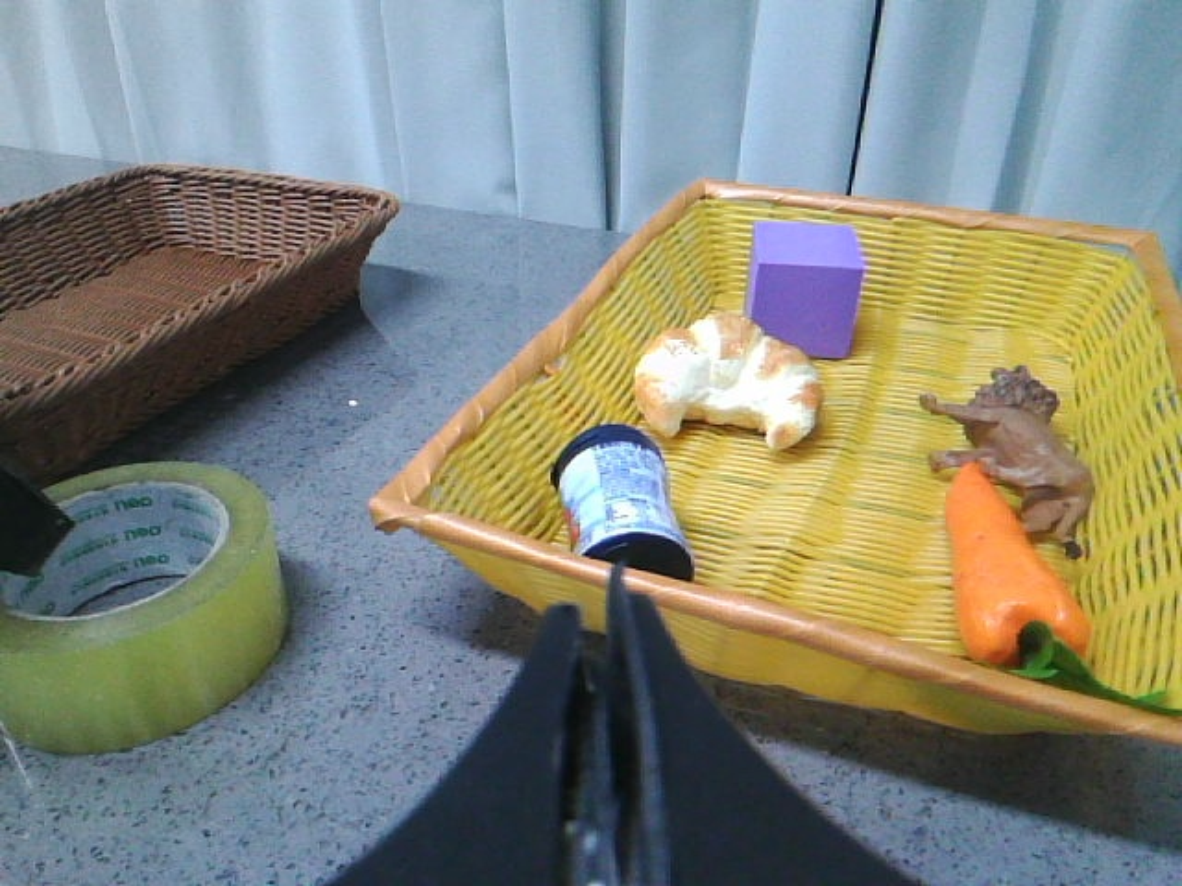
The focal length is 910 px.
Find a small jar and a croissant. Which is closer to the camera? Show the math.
Small jar: at (610, 475), depth ≈ 36.2 cm
Croissant: at (715, 370), depth ≈ 46.7 cm
Depths: 36.2 < 46.7
Answer: small jar
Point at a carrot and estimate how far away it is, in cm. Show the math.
Position in the image: (1007, 589)
Edges: (955, 603), (1036, 551)
Span in the image = √((1036 - 955)² + (603 - 551)²) = 96 px
True span ≈ 3.4 cm
Depth = focal length · true span / span in the image = 910 · 3.4 / 96 = 32.2 cm
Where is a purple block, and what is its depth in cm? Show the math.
Position in the image: (806, 263)
Edges: (748, 282), (860, 294)
Span in the image = √((860 - 748)² + (294 - 282)²) = 113 px
True span ≈ 6.3 cm
Depth = focal length · true span / span in the image = 910 · 6.3 / 113 = 50.7 cm
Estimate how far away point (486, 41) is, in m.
0.741
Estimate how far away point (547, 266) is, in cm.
70.5
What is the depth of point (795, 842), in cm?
6.5
